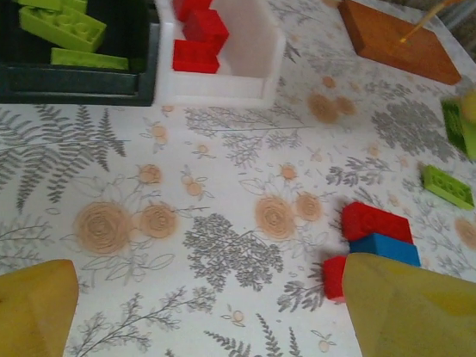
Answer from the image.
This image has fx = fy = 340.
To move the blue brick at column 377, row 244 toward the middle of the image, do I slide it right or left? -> Left.
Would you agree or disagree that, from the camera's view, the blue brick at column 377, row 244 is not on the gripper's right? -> Disagree.
